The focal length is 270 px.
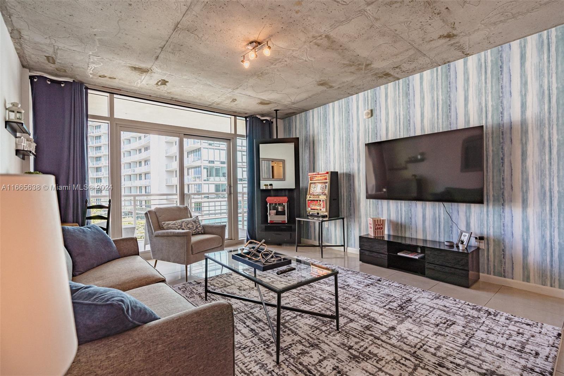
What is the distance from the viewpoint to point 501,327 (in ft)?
6.80

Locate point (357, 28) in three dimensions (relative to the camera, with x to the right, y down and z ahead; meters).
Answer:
(0.72, -1.52, 2.60)

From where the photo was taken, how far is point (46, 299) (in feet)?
1.52

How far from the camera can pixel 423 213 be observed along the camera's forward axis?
3594 mm

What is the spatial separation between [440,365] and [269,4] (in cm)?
285

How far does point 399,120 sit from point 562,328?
9.02 ft

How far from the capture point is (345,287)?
292cm

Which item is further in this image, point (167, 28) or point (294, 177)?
point (294, 177)

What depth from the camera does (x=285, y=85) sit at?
13.0 ft

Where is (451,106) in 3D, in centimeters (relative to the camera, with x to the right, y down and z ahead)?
(207, -99, 333)

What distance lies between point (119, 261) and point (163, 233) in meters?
0.83

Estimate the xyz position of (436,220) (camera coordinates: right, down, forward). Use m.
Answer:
(1.96, 0.41, 3.46)

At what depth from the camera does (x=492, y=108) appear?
2994mm

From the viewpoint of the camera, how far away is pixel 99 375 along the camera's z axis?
0.88m

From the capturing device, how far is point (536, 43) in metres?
2.72

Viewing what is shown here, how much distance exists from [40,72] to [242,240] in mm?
3888

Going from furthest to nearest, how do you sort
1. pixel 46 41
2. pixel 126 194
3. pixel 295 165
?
pixel 295 165
pixel 126 194
pixel 46 41

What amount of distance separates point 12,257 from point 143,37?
288 centimetres

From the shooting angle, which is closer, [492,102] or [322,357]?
[322,357]

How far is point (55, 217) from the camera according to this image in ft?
1.71

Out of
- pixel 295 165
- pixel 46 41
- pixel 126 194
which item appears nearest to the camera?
pixel 46 41

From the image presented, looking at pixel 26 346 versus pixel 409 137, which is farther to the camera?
pixel 409 137

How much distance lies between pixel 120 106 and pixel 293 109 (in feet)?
9.54
